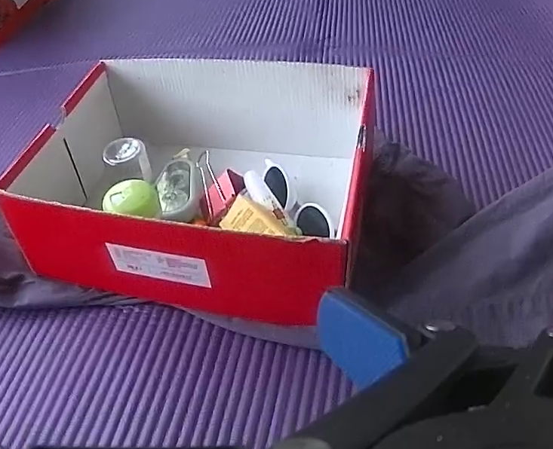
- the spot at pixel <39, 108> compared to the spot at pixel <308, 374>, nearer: The spot at pixel <308, 374>.
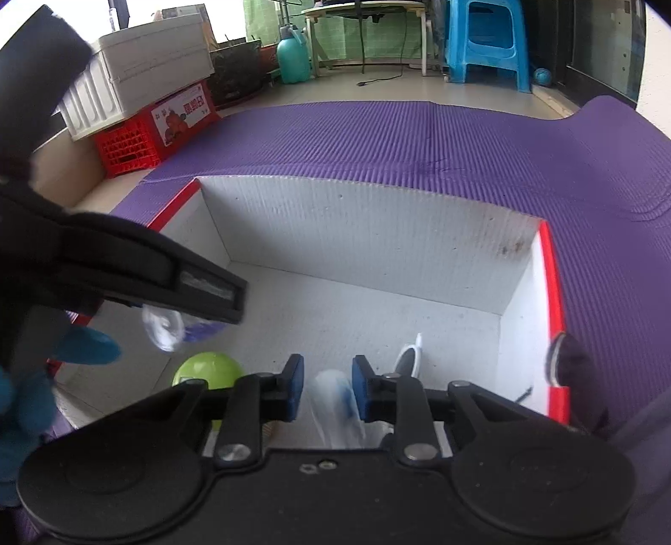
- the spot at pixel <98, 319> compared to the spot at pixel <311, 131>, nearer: The spot at pixel <98, 319>.
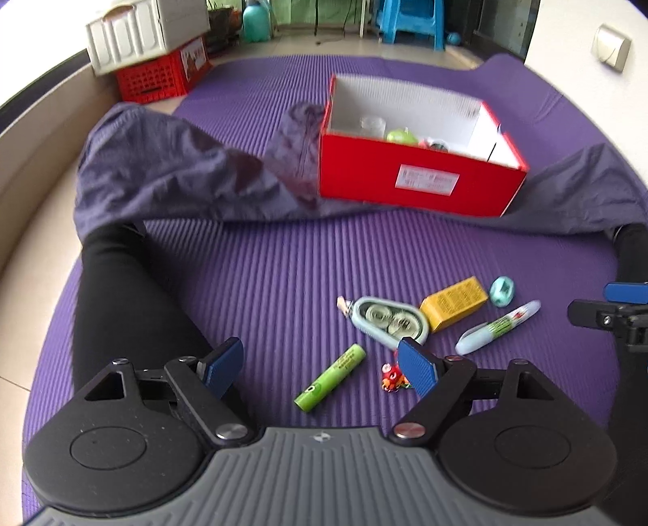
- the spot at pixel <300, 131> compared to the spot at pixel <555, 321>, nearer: The spot at pixel <555, 321>.
